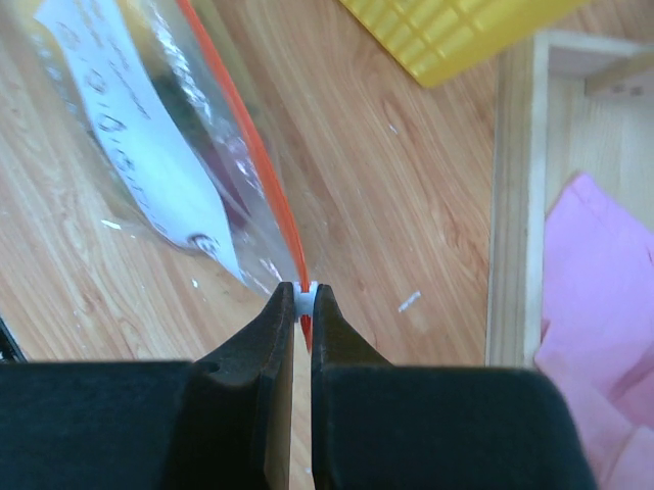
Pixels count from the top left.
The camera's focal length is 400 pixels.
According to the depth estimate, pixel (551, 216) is fifteen inches from the camera.
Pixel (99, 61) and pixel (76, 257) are eight inches apart.
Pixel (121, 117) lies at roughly seven inches from the camera.
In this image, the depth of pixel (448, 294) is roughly fourteen inches.
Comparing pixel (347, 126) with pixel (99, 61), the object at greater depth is pixel (347, 126).
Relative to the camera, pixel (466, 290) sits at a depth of fifteen inches.
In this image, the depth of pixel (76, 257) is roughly twelve inches.
